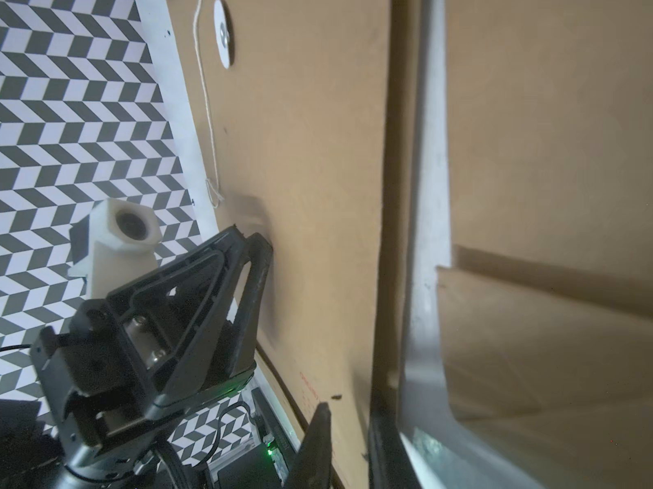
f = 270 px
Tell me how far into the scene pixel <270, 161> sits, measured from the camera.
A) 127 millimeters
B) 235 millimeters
A

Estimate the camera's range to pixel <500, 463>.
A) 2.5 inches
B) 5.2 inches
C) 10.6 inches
A

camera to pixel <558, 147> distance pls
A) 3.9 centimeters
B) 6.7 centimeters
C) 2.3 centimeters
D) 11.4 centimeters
A

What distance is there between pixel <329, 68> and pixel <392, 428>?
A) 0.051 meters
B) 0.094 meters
B

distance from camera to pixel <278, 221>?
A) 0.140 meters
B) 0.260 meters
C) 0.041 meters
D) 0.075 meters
A

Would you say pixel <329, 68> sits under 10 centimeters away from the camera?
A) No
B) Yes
B

